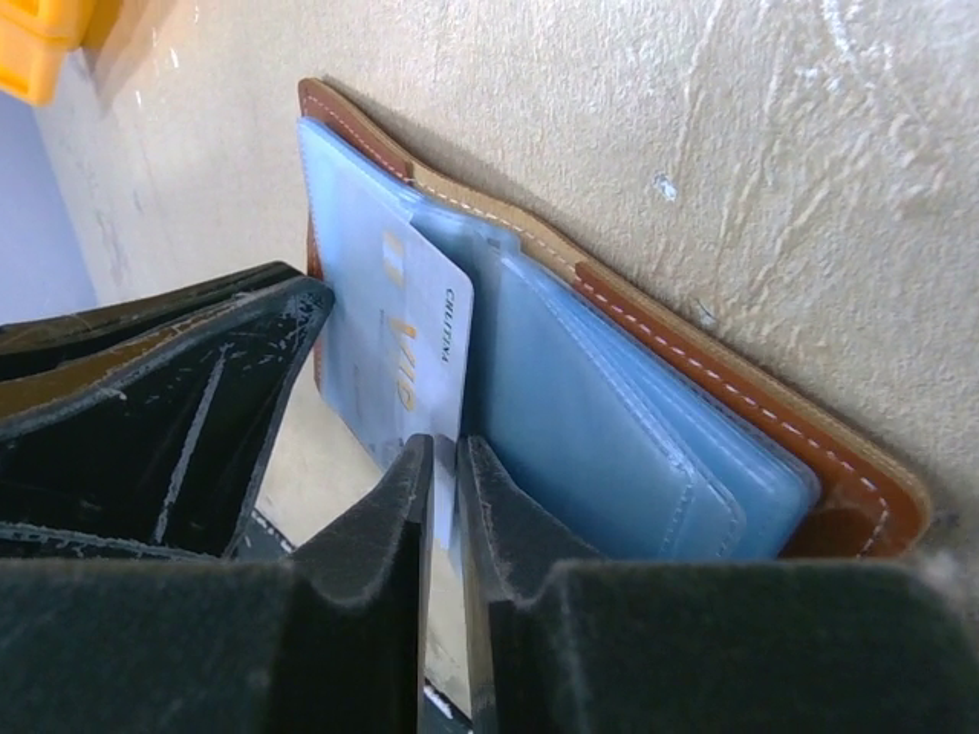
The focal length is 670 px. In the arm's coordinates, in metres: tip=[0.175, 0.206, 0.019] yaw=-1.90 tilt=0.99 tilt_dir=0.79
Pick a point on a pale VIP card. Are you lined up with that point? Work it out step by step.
Pale VIP card: at (398, 329)
Spot straight below the gripper: (487, 428)
Offset right in the image ≈ -0.021 m
Offset up in the image ≈ 0.020 m
Image right, in the arm's axes = (cos(yaw), sin(yaw)) = (cos(-1.90), sin(-1.90)) = (-0.323, -0.946)
Image up, in the arm's axes = (-sin(yaw), cos(yaw)) = (0.946, -0.323)
Move = offset right × image right + offset up × image up = -0.021 × (-0.323, -0.946) + 0.020 × (0.946, -0.323) = (0.026, 0.013) m
New position = tip + move = (0.175, 0.206) + (0.026, 0.013) = (0.201, 0.219) m
Distance to move = √(0.026² + 0.013²) = 0.029 m
Lined up (within 0.02 m)? 0.029 ≥ 0.02, so no
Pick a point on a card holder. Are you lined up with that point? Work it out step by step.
Card holder: at (623, 447)
Spot straight below the gripper: (487, 428)
Offset right in the image ≈ 0.044 m
Offset up in the image ≈ 0.025 m, ignoring height (the point only appears below the landing spot because of the viewpoint)
Image right, in the arm's axes = (cos(yaw), sin(yaw)) = (cos(-1.90), sin(-1.90)) = (-0.323, -0.946)
Image up, in the arm's axes = (-sin(yaw), cos(yaw)) = (0.946, -0.323)
Move = offset right × image right + offset up × image up = 0.044 × (-0.323, -0.946) + 0.025 × (0.946, -0.323) = (0.009, -0.050) m
New position = tip + move = (0.175, 0.206) + (0.009, -0.050) = (0.184, 0.156) m
Distance to move = √(0.009² + (-0.050)²) = 0.051 m
Lined up (within 0.02 m)? 0.051 ≥ 0.02, so no
